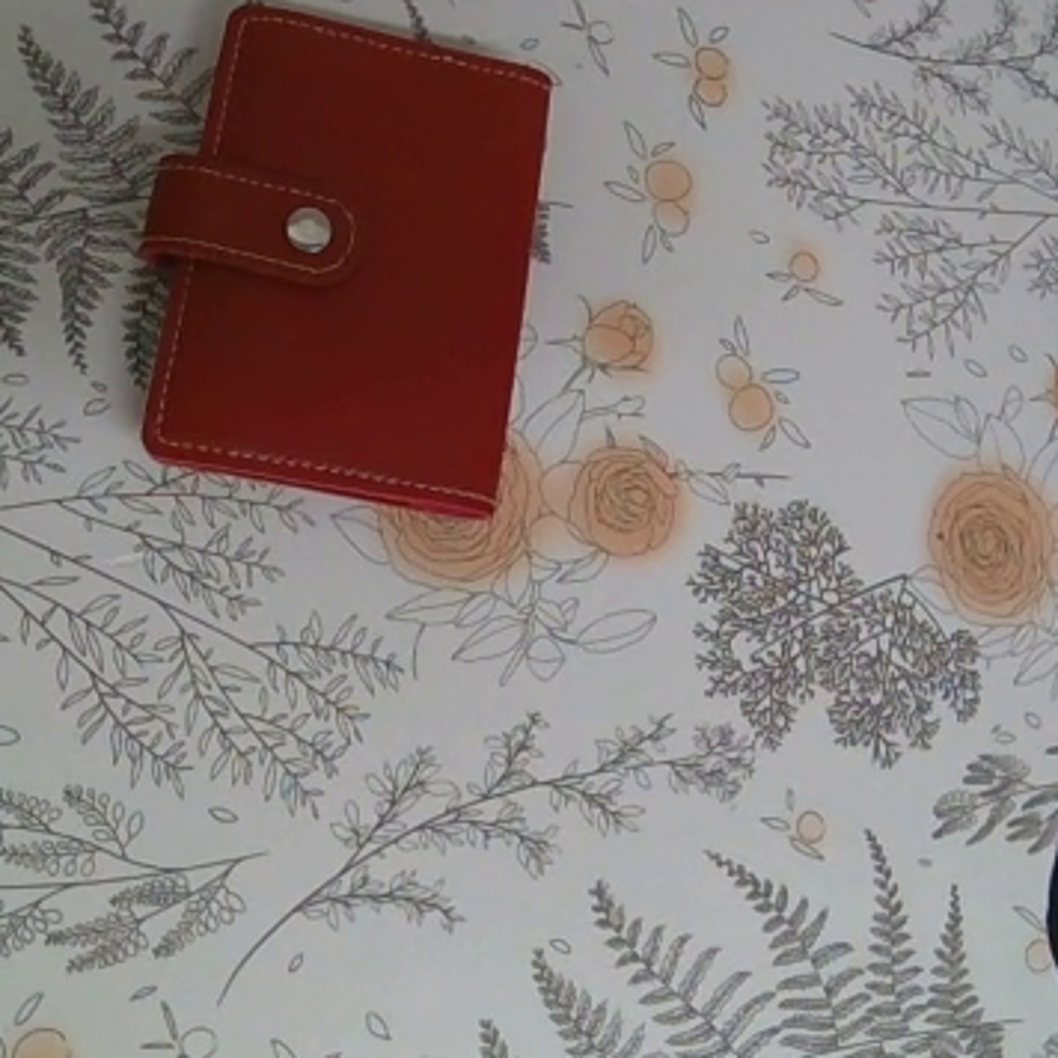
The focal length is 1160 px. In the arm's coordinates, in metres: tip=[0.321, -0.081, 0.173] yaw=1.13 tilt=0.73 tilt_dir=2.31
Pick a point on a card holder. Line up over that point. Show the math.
Card holder: at (349, 260)
Spot straight below the gripper: (256, 759)
Gap right in the image ~ 0.014 m
Gap up in the image ~ 0.103 m
Image right, in the arm's axes = (cos(yaw), sin(yaw)) = (cos(1.13), sin(1.13)) = (0.427, 0.904)
Image up, in the arm's axes = (-sin(yaw), cos(yaw)) = (-0.904, 0.427)
Move = gap right * image right + gap up * image up = 0.014 * (0.427, 0.904) + 0.103 * (-0.904, 0.427) = (-0.087, 0.057) m
Target = tip + move = (0.321, -0.081) + (-0.087, 0.057) = (0.234, -0.024) m
Distance to move = sqrt((-0.087)**2 + 0.057**2) = 0.104 m
Lined up to begin with (within 0.02 m)? 0.104 >= 0.02, so no
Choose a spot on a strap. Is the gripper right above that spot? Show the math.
Strap: at (254, 224)
Spot straight below the gripper: (256, 759)
Gap right in the image ~ -0.006 m
Gap up in the image ~ 0.109 m
Image right, in the arm's axes = (cos(yaw), sin(yaw)) = (cos(1.13), sin(1.13)) = (0.427, 0.904)
Image up, in the arm's axes = (-sin(yaw), cos(yaw)) = (-0.904, 0.427)
Move = gap right * image right + gap up * image up = -0.006 * (0.427, 0.904) + 0.109 * (-0.904, 0.427) = (-0.101, 0.041) m
Target = tip + move = (0.321, -0.081) + (-0.101, 0.041) = (0.220, -0.040) m
Distance to move = sqrt((-0.101)**2 + 0.041**2) = 0.109 m
Lined up (within 0.02 m)? 0.109 >= 0.02, so no
